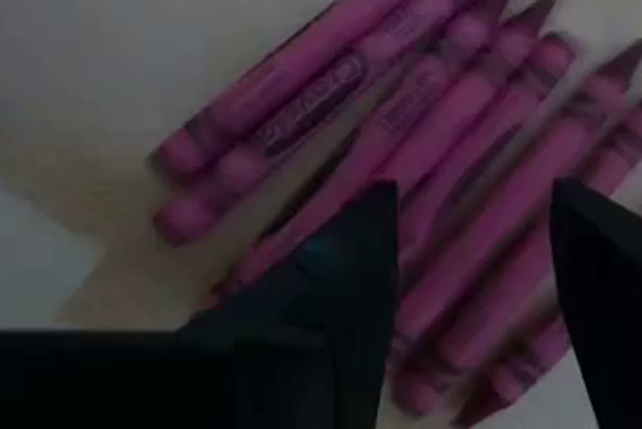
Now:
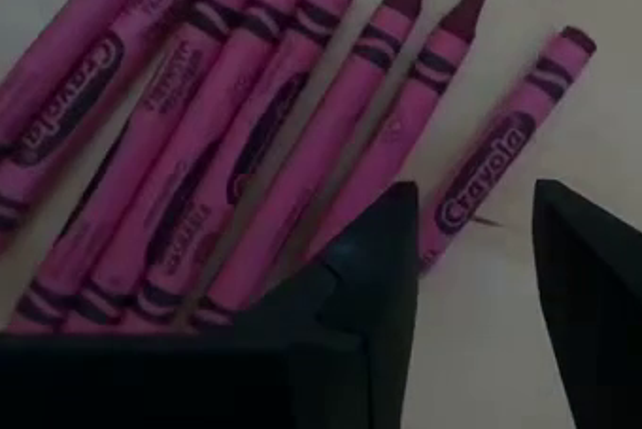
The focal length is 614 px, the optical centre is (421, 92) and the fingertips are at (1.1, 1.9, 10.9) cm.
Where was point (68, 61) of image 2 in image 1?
[315, 68]
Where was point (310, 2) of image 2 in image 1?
[536, 60]
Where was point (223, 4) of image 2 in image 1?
[463, 45]
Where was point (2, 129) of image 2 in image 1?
[240, 119]
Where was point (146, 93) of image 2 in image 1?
[380, 113]
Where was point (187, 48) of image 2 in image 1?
[429, 78]
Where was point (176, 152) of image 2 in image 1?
[393, 172]
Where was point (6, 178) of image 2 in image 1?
[232, 166]
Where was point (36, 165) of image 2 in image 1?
[264, 160]
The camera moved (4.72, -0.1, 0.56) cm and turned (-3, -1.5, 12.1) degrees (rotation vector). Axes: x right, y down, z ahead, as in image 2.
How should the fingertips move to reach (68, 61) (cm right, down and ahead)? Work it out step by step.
In image 1: (315, 68)
Lens distortion: small
Corrected for the turn = (315, 68) rotated by (3, 1.5, -12.1) degrees = (325, 57)
Disparity in x = 325 − 68 = 257 px
Pixels from centre = 325 − 421 = -96 px
Depth = (focal length × move right − pixels from centre × move ahead) ÷ disparity = (614 × 4.72 − (-96) × 0.56) ÷ 257 = (2898.08 − (-53.76)) ÷ 257 = 2951.84 ÷ 257 = 11.5 cm
Right of the camera = (x − centre x) × depth ÷ focal length = (68 − 421) × 11.5 ÷ 614 = -6.6 cm
Down from the camera = (y − centre y) × depth ÷ focal length = (61 − 92) × 11.5 ÷ 614 = -0.6 cm
From the fingertips = (right, down, depth) − fingertips = (-6.6, -0.6, 11.5) − (1.1, 1.9, 10.9) = (-7.7, -2.5, 0.6) cm
Between the fingers? no
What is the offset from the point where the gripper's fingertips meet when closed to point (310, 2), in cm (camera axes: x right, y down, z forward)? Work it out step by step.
In image 1: (536, 60)
Lens distortion: small
Corrected for the turn = (536, 60) rotated by (3, 1.5, -12.1) degrees = (540, 2)
Disparity in x = 540 − 310 = 230 px
Pixels from centre = 540 − 421 = 119 px
Depth = (focal length × move right − pixels from centre × move ahead) ÷ disparity = (614 × 4.72 − 119 × 0.56) ÷ 230 = (2898.08 − 66.64) ÷ 230 = 2831.44 ÷ 230 = 12.3 cm
Right of the camera = (x − centre x) × depth ÷ focal length = (310 − 421) × 12.3 ÷ 614 = -2.2 cm
Down from the camera = (y − centre y) × depth ÷ focal length = (2 − 92) × 12.3 ÷ 614 = -1.8 cm
From the fingertips = (right, down, depth) − fingertips = (-2.2, -1.8, 12.3) − (1.1, 1.9, 10.9) = (-3.3, -3.7, 1.4) cm
Between the fingers? no
